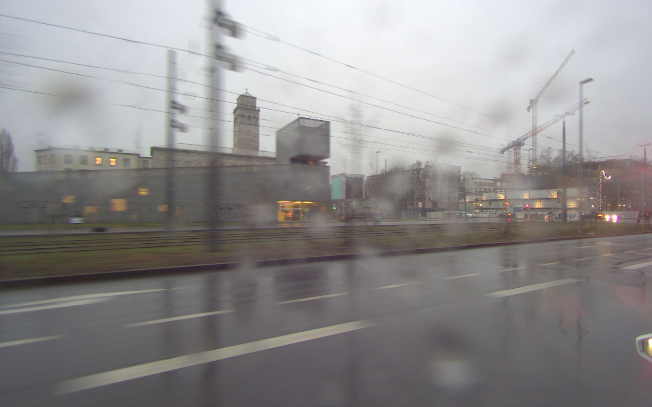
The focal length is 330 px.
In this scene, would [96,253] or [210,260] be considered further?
[96,253]

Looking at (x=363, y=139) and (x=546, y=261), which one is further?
(x=363, y=139)

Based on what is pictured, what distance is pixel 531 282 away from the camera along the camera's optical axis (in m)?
6.80

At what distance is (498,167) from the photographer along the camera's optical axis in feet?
57.1

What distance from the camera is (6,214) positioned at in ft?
101

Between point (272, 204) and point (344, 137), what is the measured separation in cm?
3201

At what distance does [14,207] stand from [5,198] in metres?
0.96

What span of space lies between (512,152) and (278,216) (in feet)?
101

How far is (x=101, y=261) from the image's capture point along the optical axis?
303 inches

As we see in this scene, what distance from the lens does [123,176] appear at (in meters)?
35.1

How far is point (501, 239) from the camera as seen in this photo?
1399cm

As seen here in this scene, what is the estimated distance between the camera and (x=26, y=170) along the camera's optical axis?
103ft

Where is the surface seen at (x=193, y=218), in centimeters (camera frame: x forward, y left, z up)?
(3830, 1551, -141)

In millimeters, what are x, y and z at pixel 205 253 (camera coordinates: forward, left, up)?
(9330, 3428, -1264)

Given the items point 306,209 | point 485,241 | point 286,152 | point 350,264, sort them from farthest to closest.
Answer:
point 286,152 > point 306,209 > point 485,241 > point 350,264

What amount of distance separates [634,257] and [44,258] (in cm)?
1577

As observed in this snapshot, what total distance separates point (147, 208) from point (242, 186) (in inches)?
415

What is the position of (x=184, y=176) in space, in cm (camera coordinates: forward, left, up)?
(3788, 1630, 317)

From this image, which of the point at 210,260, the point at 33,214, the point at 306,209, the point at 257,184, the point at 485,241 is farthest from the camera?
the point at 306,209

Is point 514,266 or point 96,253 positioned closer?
point 514,266

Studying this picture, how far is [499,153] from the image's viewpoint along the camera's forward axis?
56.8 ft

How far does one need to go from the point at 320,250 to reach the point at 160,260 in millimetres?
4252

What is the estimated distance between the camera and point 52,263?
7.48m
